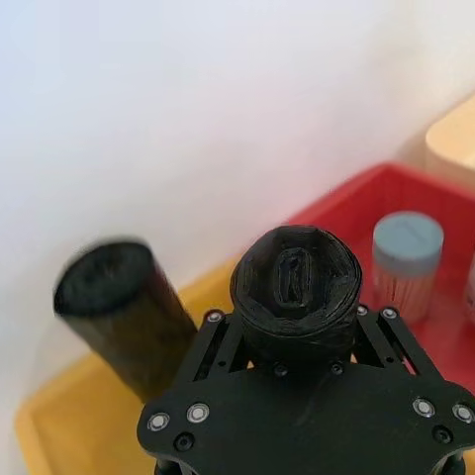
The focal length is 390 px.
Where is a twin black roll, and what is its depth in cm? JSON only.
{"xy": [296, 281], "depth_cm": 12.0}
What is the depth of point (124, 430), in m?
0.27
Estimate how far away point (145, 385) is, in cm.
19.2
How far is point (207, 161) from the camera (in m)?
0.27
